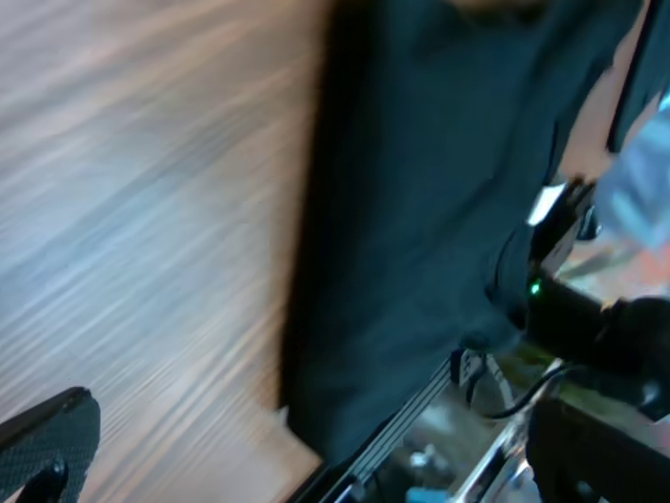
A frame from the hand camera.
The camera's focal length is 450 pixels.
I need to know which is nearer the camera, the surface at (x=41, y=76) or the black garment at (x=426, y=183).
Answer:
The surface at (x=41, y=76)
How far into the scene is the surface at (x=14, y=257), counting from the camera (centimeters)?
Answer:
Roughly 11.6 centimeters
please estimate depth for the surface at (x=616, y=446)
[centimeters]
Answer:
Roughly 7.1 centimeters
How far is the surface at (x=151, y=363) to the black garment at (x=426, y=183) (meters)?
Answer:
Roughly 0.125 meters
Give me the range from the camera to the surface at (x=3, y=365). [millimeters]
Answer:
Roughly 128 millimeters
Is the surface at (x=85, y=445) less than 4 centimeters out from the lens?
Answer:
No
